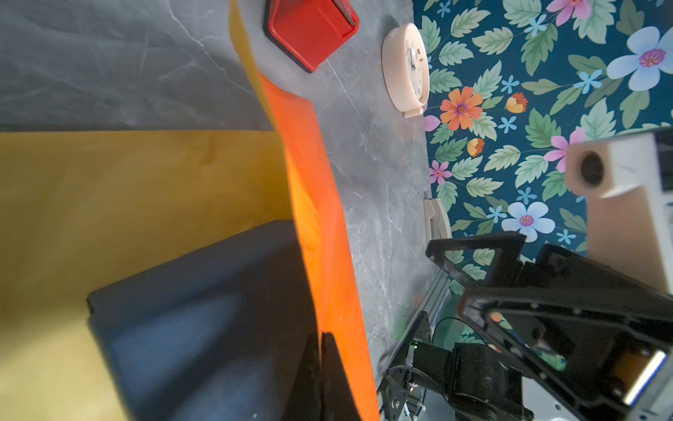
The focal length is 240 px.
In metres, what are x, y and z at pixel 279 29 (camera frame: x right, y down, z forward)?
(-0.039, -0.147, 0.204)

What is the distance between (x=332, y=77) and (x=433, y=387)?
42.3cm

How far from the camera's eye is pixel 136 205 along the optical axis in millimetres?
135

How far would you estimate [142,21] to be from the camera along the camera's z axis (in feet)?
0.461

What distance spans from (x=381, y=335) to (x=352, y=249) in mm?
148

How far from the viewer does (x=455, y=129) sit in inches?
22.67

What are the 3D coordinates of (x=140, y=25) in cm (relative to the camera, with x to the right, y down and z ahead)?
(-10.9, -10.3, 14.0)

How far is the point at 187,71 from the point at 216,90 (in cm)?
2.0

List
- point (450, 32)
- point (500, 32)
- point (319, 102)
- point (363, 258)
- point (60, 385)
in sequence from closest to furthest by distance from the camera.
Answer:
point (60, 385) < point (319, 102) < point (363, 258) < point (500, 32) < point (450, 32)

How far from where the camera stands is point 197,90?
0.535 feet

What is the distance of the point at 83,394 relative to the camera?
0.116 m

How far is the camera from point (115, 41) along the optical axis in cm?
13.1

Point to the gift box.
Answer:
[189,320]

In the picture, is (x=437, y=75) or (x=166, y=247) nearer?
(x=166, y=247)

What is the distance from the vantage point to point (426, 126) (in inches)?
24.05

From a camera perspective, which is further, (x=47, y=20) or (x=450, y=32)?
(x=450, y=32)

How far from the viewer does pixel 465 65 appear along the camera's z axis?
0.533m

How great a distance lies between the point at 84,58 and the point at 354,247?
0.271 metres
